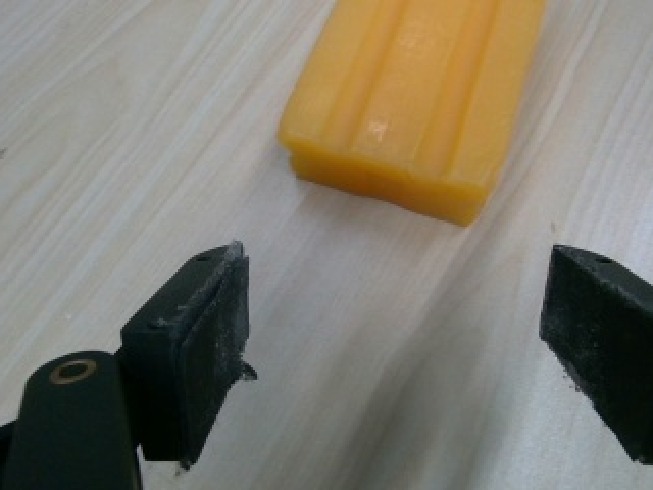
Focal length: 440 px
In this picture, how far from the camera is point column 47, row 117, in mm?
192 mm

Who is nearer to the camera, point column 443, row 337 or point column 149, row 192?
point column 443, row 337

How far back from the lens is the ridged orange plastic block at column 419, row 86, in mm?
140 mm

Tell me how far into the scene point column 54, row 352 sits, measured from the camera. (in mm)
157 mm

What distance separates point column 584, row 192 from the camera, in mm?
153 mm

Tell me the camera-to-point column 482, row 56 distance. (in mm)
141 mm

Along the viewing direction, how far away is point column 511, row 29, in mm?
143 mm

